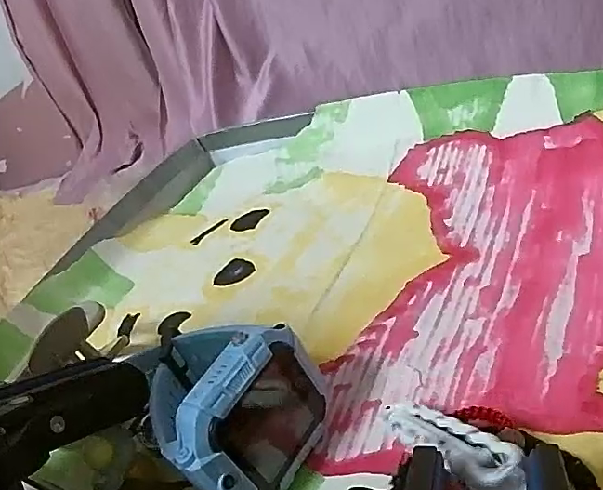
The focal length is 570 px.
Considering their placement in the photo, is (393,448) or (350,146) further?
(350,146)

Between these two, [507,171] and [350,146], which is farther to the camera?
[350,146]

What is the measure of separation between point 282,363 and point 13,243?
1.779 metres

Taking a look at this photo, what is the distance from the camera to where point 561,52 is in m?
0.770

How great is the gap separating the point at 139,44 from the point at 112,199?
396 millimetres

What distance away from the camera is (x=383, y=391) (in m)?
0.181

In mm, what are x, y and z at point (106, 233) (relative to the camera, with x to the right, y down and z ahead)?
(-122, -9, 339)

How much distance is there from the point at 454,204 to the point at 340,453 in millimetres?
137

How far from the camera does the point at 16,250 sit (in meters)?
1.609

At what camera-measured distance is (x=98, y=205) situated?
1.354m

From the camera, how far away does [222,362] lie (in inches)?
6.22

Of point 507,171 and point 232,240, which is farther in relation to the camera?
point 232,240

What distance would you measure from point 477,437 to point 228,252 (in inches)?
7.93

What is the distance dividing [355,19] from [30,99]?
4.697 ft

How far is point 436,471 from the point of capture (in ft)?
0.327

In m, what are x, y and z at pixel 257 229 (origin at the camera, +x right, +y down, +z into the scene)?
(-0.024, -0.009, 0.309)

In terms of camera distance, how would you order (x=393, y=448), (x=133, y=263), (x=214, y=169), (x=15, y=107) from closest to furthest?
(x=393, y=448)
(x=133, y=263)
(x=214, y=169)
(x=15, y=107)

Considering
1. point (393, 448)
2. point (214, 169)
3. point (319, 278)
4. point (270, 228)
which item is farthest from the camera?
point (214, 169)

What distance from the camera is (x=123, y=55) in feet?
4.567

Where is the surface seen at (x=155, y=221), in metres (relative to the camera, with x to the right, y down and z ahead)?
(-0.096, -0.016, 0.363)

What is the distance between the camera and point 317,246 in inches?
10.81

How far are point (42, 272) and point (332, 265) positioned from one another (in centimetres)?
131.0

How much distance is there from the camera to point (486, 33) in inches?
31.70
